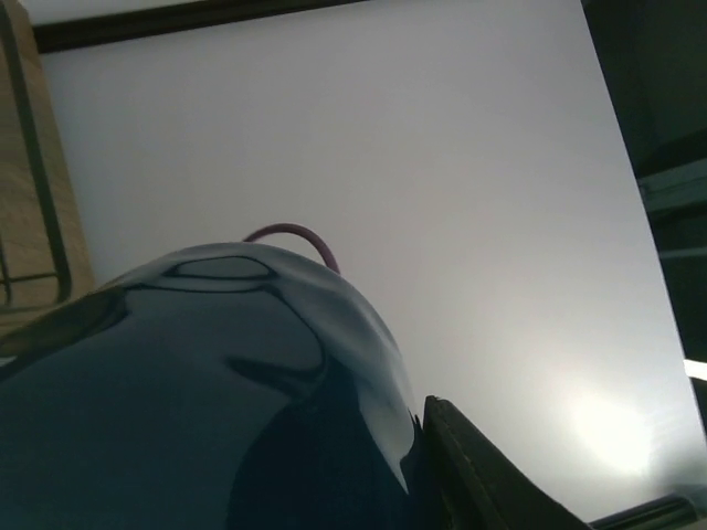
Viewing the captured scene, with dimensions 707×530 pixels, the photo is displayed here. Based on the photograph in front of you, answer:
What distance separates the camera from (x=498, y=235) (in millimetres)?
759

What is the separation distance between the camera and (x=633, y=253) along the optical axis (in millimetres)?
800

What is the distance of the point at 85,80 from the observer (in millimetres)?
681

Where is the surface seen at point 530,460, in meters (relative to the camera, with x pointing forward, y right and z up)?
(0.749, 0.302, -0.336)

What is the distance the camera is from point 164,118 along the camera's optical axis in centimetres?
69.5

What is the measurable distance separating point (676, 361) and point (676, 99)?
6.722 feet

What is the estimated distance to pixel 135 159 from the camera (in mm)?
684

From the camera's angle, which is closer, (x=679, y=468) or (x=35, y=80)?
(x=35, y=80)

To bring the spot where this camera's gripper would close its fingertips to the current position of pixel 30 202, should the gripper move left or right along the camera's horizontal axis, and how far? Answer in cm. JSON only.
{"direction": "left", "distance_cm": 38.7}

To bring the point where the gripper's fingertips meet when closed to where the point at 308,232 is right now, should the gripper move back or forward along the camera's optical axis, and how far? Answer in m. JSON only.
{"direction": "forward", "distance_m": 0.618}

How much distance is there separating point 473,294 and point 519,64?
0.430m

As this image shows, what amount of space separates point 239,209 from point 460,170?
382 millimetres

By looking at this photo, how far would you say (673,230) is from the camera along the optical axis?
237.2cm

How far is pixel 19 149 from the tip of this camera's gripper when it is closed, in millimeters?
604

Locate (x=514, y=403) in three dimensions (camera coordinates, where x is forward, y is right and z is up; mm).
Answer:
(750, 272, -235)

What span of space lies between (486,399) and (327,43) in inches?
26.35

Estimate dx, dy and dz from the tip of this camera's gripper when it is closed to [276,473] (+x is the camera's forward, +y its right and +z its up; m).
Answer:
(-0.035, -0.012, 0.006)

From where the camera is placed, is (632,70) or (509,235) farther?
(632,70)

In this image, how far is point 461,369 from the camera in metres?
0.739

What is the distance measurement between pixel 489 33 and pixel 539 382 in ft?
2.075

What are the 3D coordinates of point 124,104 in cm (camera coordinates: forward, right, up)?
(68.7, -37.5, 26.4)

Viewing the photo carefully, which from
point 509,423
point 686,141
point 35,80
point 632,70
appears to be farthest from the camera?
point 632,70

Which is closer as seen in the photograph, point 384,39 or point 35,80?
point 35,80

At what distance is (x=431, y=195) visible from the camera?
746 mm

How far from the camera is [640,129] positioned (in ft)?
7.971

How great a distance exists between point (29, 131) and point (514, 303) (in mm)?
758

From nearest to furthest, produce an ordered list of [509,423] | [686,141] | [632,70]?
[509,423] → [686,141] → [632,70]
